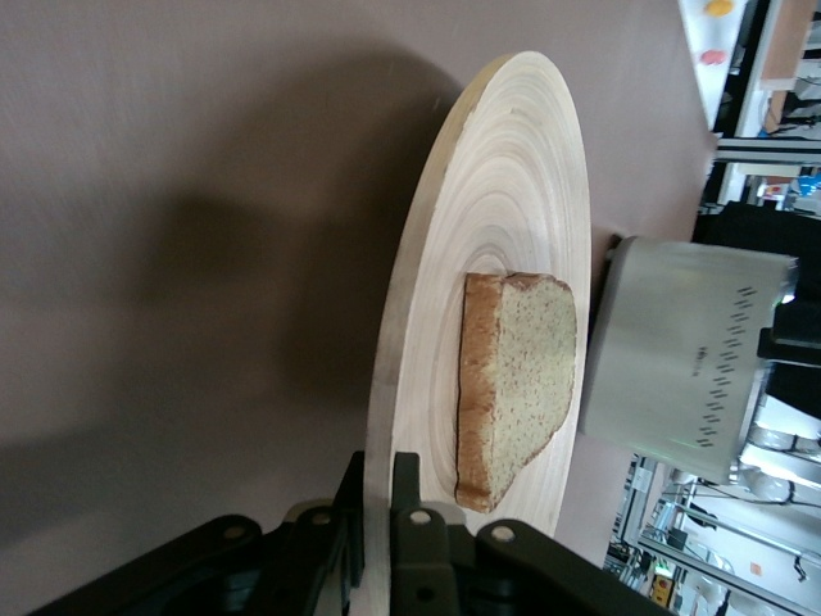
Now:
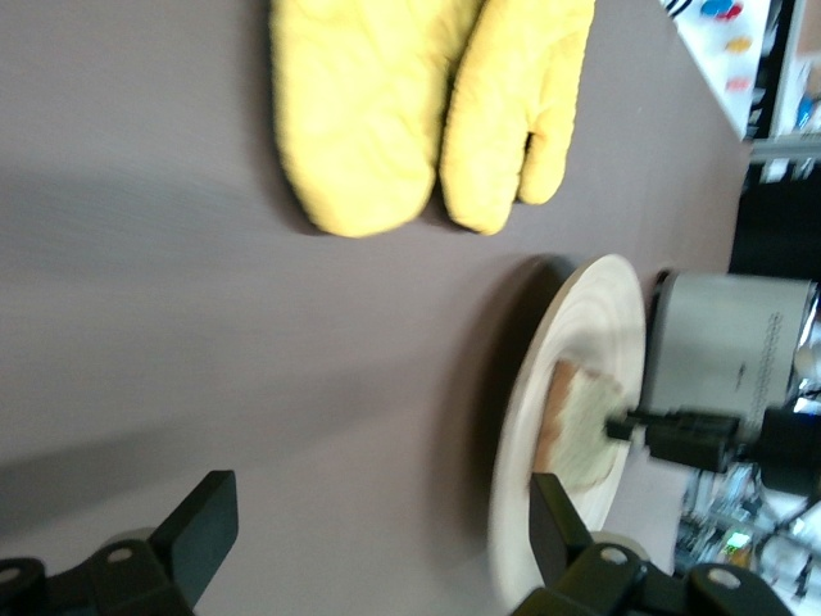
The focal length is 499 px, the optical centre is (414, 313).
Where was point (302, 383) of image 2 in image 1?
out of view
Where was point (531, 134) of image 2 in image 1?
out of view
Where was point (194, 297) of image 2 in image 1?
out of view
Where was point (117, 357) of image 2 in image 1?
out of view
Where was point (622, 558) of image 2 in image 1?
on the gripper
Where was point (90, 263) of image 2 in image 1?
out of view
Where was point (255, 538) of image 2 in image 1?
out of view
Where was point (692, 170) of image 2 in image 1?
[658, 130]
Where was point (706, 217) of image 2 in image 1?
[666, 202]
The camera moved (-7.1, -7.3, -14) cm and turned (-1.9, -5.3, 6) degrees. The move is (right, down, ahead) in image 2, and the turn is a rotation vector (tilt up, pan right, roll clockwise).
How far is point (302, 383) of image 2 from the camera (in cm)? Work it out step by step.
Same point in image 1: out of view, so can't triangulate
Estimated depth ≈ 21.7 cm
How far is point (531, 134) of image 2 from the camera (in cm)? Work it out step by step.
Same point in image 1: out of view, so can't triangulate
Estimated depth ≈ 29.1 cm
